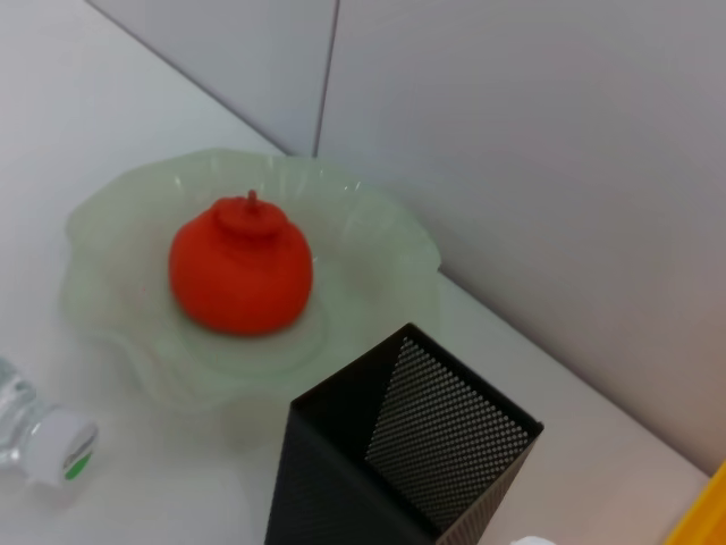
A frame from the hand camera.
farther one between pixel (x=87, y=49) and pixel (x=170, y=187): Pixel (x=87, y=49)
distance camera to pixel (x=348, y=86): 49.5 centimeters
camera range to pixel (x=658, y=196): 36.0 centimeters
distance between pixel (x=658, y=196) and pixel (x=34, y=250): 37.3 centimeters
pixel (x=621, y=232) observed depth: 38.3 centimeters
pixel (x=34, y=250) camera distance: 44.1 centimeters
